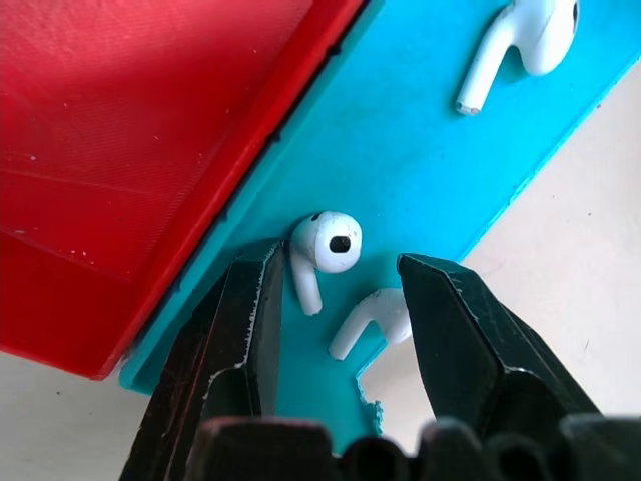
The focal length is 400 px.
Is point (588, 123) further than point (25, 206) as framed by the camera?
Yes

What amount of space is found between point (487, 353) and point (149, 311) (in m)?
0.060

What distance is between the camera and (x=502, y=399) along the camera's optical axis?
0.063 meters

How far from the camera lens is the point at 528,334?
2.65 inches

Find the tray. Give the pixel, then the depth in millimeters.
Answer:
(422, 151), 100 millimeters

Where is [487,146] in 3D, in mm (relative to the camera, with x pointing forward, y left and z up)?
(104, -46, 25)

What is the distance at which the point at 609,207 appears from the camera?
12.3cm

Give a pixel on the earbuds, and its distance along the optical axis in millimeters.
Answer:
(329, 245), 89 millimeters

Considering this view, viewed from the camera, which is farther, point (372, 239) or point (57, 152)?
point (372, 239)

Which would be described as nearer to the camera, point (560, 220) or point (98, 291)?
point (98, 291)

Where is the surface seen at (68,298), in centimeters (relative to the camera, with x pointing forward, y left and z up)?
(8.2, 5.2, -1.2)

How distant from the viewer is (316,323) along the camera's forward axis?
11.2 centimetres

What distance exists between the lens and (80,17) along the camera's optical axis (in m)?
0.074

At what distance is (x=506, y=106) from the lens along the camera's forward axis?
0.101 meters

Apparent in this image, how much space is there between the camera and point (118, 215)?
8.8 centimetres

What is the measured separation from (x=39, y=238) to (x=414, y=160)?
0.090m

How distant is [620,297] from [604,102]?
0.073 meters

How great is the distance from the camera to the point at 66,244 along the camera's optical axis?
89 mm
